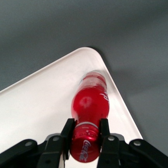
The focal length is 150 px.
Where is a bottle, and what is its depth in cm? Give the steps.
Location: (89, 104)
Opposite edges: (72, 116), (106, 117)
Span in pixels = √((106 - 72)² + (117 - 116)²) = 34 px
Physical span ≈ 4.1 cm
Depth = focal length × physical span / span in pixels = 150 × 4.1 / 34 = 18.1 cm
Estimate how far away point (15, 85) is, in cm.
30.7
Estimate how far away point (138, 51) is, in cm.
28.6
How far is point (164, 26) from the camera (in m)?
0.276
